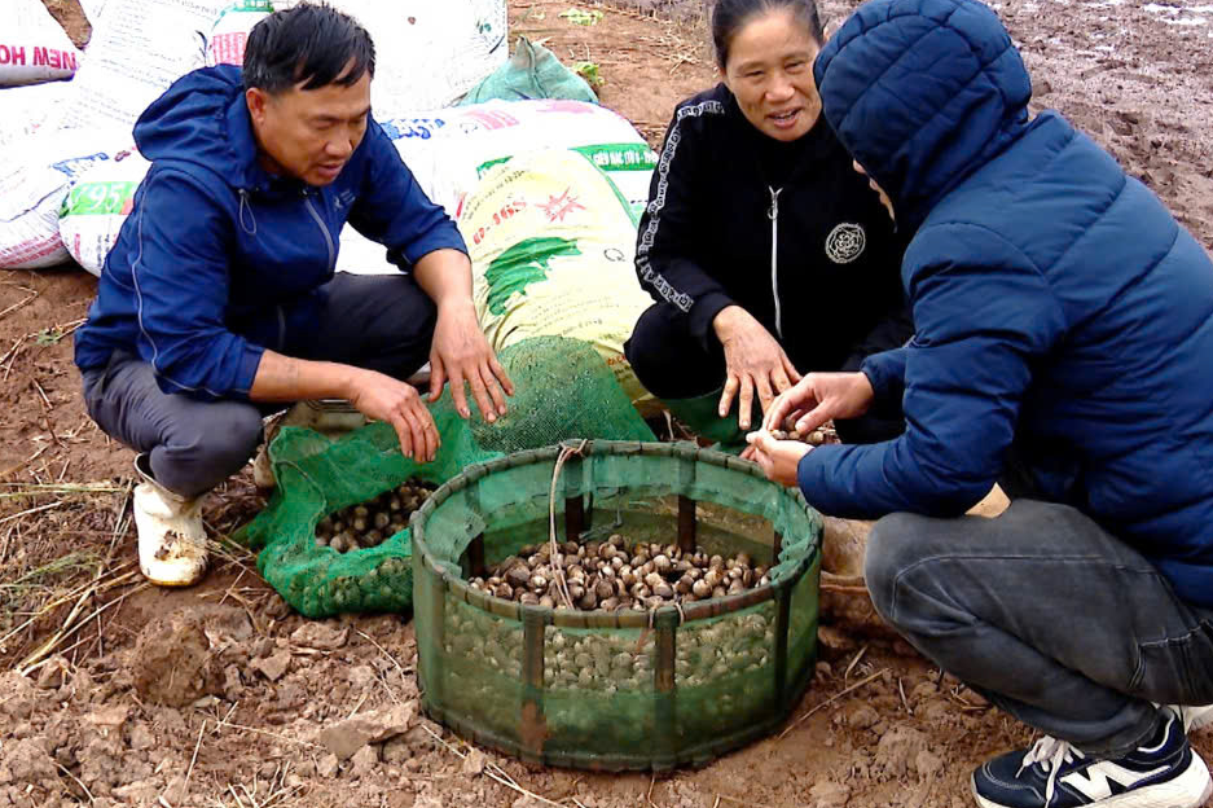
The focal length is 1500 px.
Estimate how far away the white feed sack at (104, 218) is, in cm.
381.2
